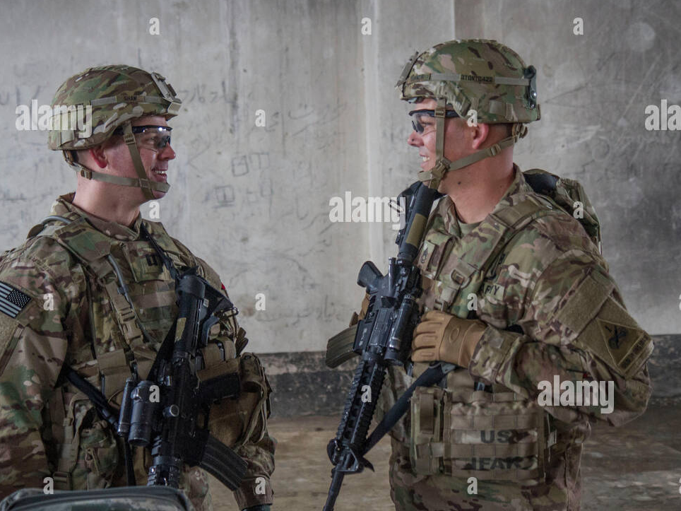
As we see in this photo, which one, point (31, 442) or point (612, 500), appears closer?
point (31, 442)

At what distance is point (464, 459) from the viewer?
2389mm

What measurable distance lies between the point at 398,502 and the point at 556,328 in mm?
751

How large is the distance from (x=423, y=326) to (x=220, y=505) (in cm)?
275

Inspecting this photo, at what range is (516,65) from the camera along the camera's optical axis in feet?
8.53

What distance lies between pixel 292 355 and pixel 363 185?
141 centimetres

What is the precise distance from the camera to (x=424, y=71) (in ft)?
8.44

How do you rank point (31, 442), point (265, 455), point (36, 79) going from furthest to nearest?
point (36, 79), point (265, 455), point (31, 442)

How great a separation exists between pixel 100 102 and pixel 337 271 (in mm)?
4069

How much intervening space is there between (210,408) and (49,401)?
1.73 ft

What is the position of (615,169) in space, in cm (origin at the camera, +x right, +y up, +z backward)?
(214, 67, -655)

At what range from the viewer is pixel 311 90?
6.44m

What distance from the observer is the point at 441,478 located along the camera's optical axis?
2446 millimetres

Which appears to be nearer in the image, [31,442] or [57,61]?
[31,442]

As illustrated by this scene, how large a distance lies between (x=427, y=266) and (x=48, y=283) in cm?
111

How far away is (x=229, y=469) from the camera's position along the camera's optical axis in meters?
2.63

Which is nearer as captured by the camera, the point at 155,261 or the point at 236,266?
the point at 155,261

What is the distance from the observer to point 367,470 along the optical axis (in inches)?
213

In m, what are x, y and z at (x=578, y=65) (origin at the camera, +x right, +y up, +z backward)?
(1.84, 1.47, -6.49)

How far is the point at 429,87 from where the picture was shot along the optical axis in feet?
8.36

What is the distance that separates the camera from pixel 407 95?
2621mm

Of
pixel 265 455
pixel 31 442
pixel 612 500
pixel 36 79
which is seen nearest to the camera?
pixel 31 442

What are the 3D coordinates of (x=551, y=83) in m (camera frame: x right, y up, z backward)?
(1.63, 1.33, -6.51)
